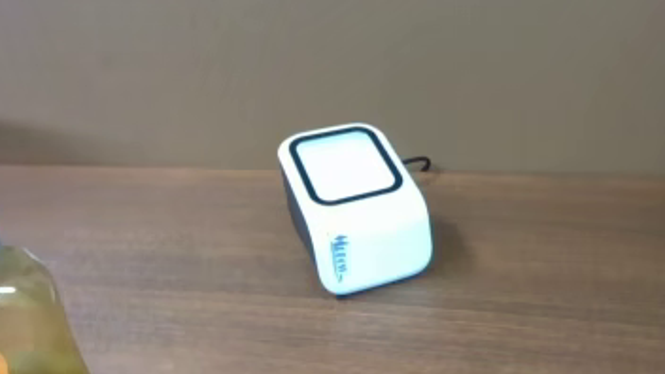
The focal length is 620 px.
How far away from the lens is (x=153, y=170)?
0.725m

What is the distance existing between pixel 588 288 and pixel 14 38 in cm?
64.1

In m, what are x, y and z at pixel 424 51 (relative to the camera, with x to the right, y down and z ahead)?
(0.089, -0.129, 0.582)

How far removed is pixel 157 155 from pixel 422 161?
0.304 m

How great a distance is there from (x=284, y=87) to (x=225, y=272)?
0.224 m

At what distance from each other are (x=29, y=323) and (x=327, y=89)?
407 mm

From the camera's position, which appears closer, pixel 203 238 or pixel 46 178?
pixel 203 238

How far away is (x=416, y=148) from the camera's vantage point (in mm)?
630

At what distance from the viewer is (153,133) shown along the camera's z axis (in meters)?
0.717

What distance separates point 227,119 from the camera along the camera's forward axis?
681 millimetres

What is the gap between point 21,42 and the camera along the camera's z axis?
0.713 meters

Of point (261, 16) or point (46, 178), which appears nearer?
point (261, 16)

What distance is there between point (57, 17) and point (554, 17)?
50.5 cm

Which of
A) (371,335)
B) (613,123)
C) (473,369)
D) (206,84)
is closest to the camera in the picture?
(473,369)

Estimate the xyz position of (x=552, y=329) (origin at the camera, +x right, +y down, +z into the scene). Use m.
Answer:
(0.144, 0.094, 0.383)

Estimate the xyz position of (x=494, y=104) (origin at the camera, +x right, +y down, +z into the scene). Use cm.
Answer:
(15.8, -8.0, 58.4)

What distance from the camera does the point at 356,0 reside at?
1.905ft

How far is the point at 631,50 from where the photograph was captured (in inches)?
20.54

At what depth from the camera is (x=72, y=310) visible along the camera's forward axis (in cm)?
48.1

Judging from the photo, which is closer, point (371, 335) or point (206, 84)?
point (371, 335)

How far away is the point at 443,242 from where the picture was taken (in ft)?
1.651

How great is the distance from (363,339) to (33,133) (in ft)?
1.772

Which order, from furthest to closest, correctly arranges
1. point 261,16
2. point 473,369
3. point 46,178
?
point 46,178, point 261,16, point 473,369
